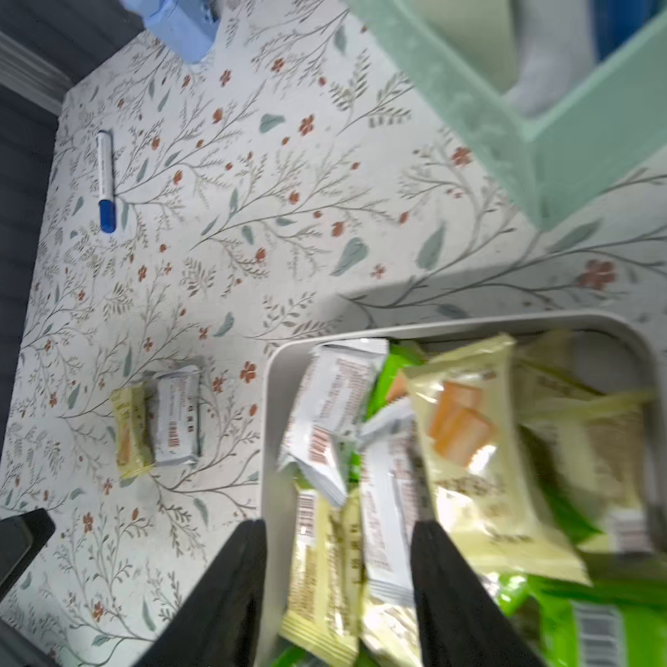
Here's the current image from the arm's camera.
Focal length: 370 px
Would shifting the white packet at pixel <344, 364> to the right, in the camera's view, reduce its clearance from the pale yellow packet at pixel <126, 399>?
No.
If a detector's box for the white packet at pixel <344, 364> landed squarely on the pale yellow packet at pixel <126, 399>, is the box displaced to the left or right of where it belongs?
Left.
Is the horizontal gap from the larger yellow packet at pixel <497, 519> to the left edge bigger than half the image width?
Yes.
